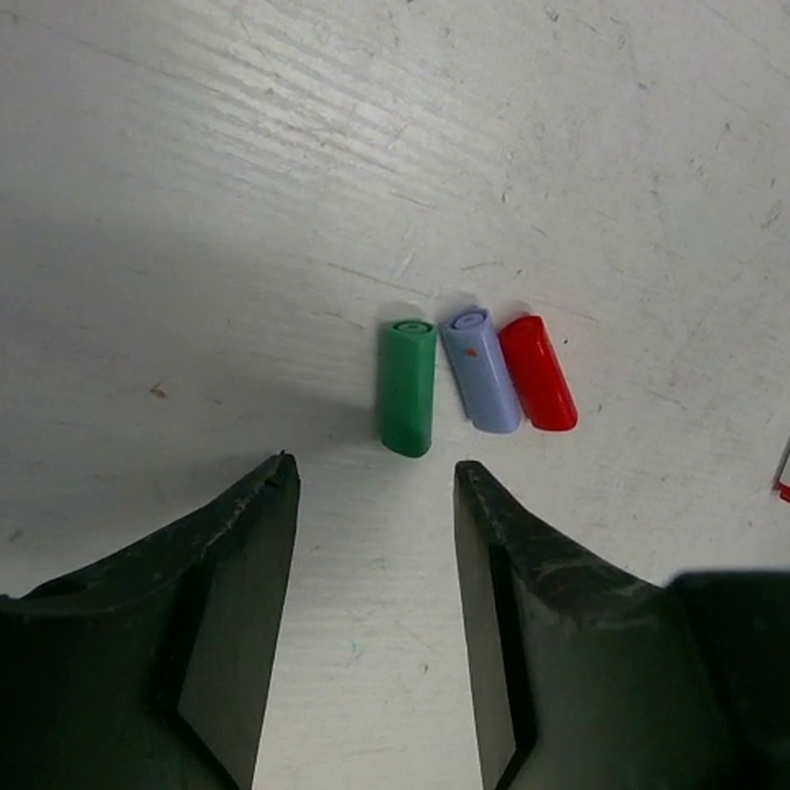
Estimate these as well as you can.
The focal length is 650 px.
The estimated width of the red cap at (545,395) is 12 mm.
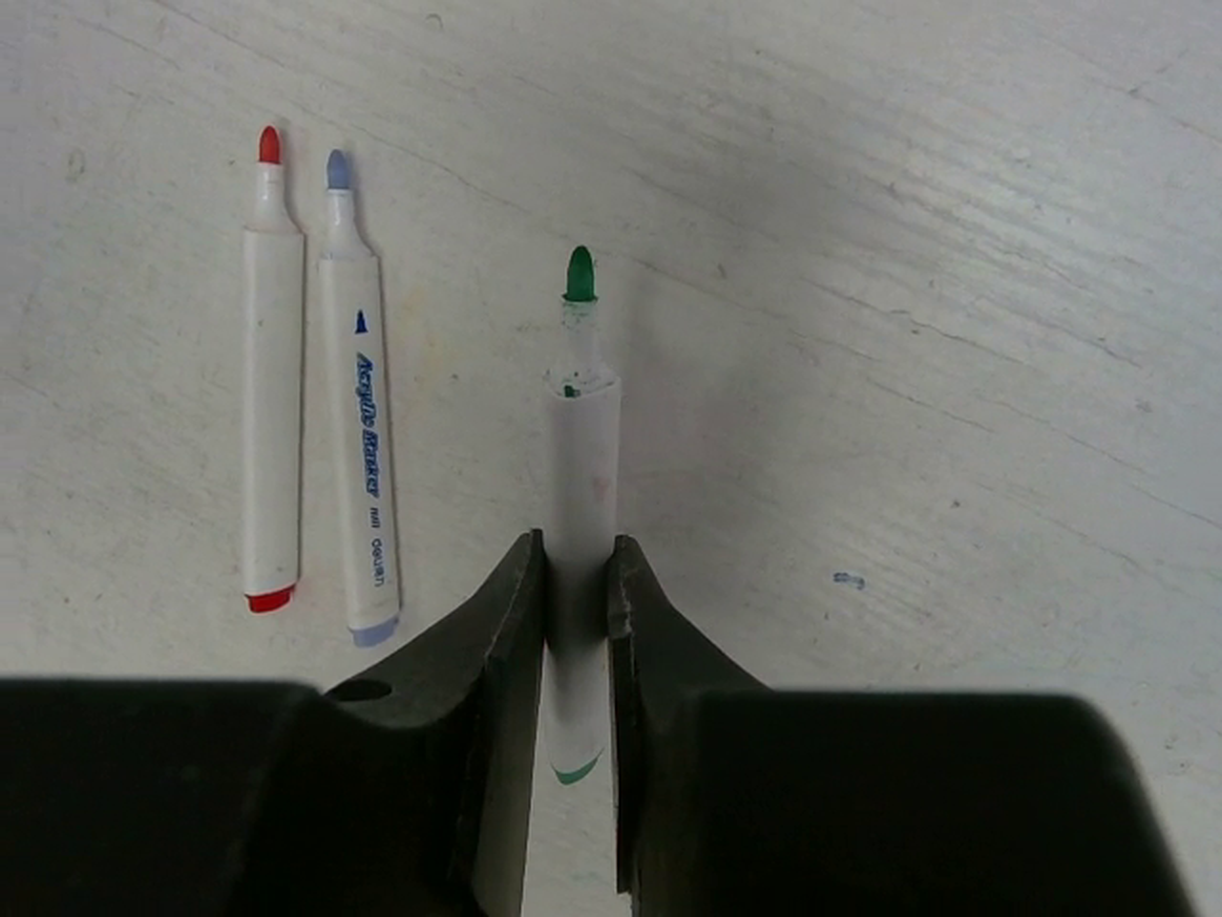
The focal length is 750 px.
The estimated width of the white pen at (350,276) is 12 mm.
